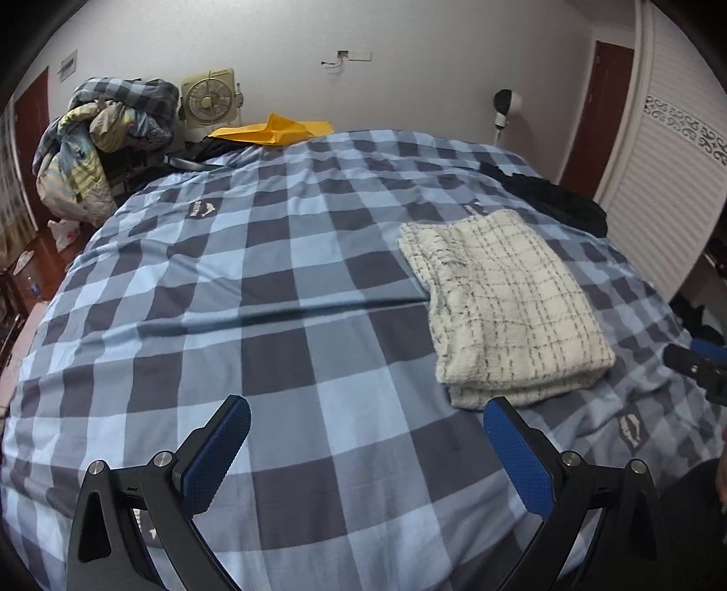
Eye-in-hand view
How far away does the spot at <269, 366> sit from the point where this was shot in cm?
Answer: 28.5 centimetres
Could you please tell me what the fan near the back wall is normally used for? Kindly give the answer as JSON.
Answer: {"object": "fan", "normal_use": "moving air to cool people or freshen a room"}
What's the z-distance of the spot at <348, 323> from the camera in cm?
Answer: 33.5 centimetres
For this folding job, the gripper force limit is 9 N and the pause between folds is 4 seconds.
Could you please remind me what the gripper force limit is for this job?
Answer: The limit is 9 N.
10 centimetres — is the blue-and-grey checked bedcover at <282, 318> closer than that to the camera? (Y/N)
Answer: N
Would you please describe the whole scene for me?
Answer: The photo shows a bedroom with a large bed covered in a checked bedcover, and a folded cream garment with dark lines lying on it. A yellow item, some dark cloth and a bundle of bedding are around the far edges, with a fan by the pale back wall. Black gripper fingers with blue pads reach in from the bottom of the view.
